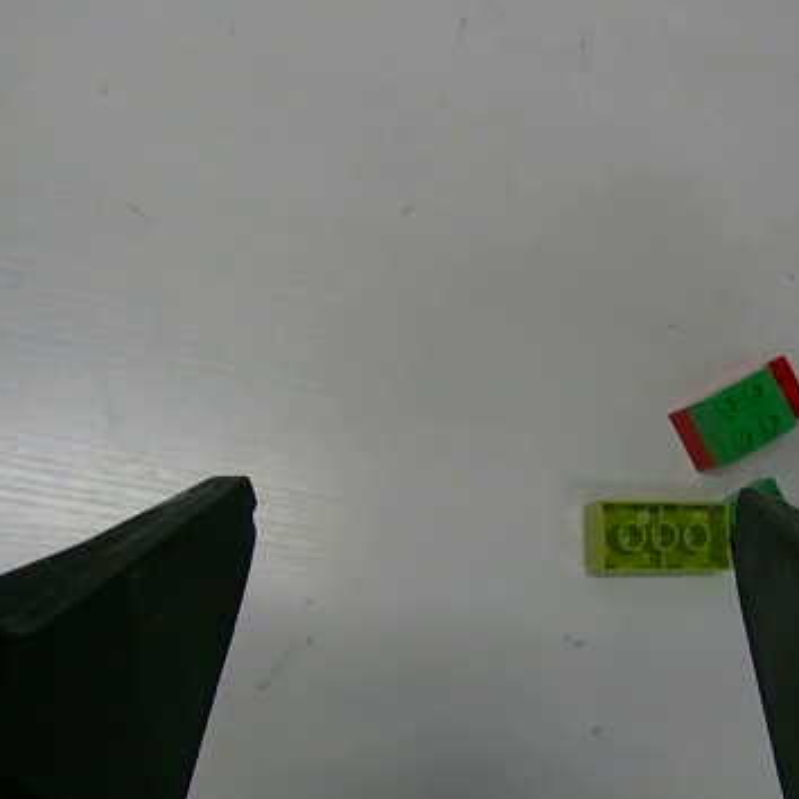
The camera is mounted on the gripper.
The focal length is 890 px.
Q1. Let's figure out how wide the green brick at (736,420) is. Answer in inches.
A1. Approximately 1.7 inches.

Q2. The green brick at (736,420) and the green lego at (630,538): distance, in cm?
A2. My estimate is 7.1 centimetres.

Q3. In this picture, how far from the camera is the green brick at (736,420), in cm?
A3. Approximately 39.8 centimetres.

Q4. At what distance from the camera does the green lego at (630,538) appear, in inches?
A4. Maybe 15.8 inches.

